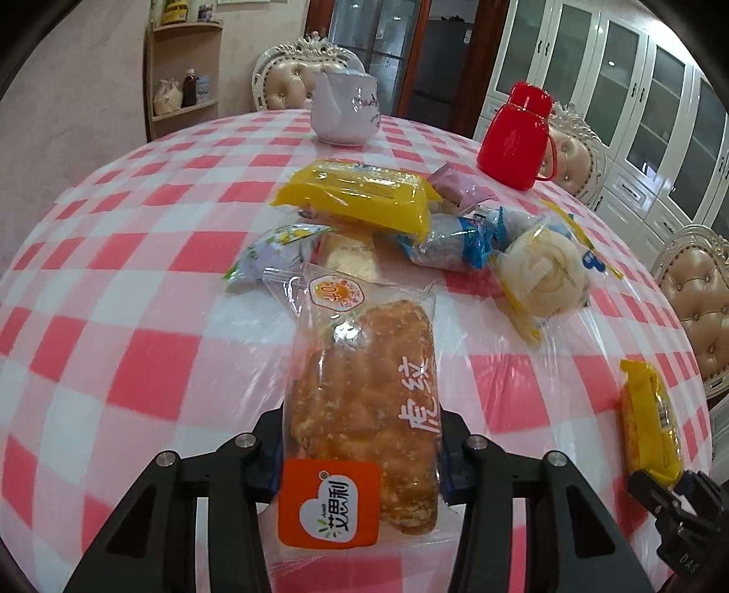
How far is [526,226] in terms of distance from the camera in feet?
0.689

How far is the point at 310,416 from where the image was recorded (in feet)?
0.274

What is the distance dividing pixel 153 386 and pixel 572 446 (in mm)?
255

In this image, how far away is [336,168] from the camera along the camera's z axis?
203mm

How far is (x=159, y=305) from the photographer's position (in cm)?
15.6

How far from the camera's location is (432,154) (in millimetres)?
484

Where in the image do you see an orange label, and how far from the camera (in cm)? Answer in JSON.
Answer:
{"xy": [329, 503], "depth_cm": 6.4}

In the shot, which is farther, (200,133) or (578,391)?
(200,133)

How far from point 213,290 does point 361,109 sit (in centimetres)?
38.8

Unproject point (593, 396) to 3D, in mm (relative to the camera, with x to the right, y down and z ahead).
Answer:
(183, 64, 157)

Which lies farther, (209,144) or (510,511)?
(209,144)

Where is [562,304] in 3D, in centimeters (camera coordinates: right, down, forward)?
(14.4, -0.8, 16.2)

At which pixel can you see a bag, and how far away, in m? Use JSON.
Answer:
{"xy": [542, 274], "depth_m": 0.165}

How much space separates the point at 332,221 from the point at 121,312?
173 millimetres

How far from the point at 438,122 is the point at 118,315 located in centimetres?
261.1

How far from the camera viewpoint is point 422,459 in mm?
76

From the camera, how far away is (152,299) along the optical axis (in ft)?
0.518

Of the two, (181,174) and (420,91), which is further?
(420,91)

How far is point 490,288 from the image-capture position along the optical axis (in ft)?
0.715

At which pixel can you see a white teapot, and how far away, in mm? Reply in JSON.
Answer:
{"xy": [344, 110], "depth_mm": 362}

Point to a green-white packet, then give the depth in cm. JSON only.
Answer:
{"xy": [274, 251], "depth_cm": 16.3}

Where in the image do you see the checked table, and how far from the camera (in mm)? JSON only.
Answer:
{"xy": [151, 374], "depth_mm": 124}

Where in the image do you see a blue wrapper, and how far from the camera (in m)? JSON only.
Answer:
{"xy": [456, 242], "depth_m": 0.195}
